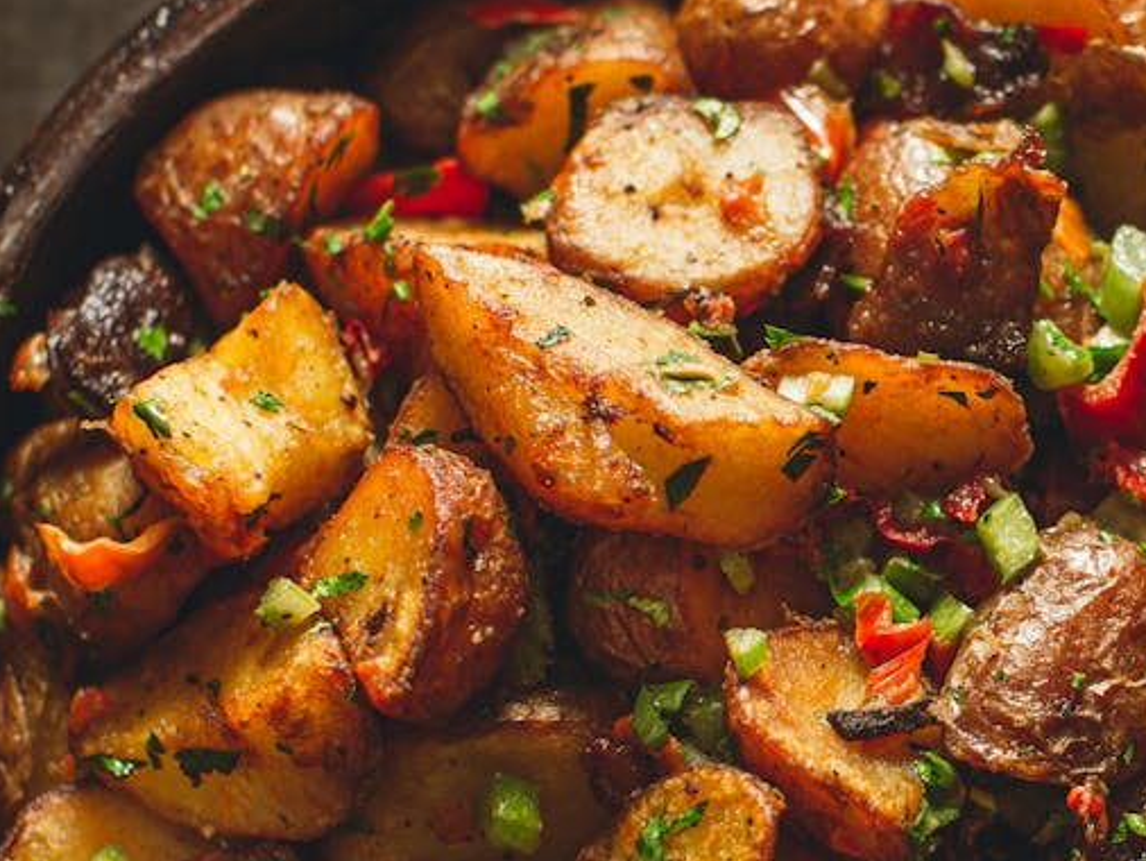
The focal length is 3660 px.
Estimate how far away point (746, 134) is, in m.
0.556
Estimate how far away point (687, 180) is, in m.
0.549
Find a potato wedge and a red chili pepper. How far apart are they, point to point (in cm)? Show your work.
Potato wedge: at (617, 404), depth ≈ 52.0 cm
Red chili pepper: at (1135, 374), depth ≈ 55.3 cm
Gap across the image ≈ 7.5 cm
Depth gap = 55.3 - 52.0 = 3.3 cm
Straight-line distance = sqrt(gap across the image^2 + depth gap^2) = sqrt(7.5^2 + 3.3^2) = 8.2 cm
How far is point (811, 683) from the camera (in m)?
0.534
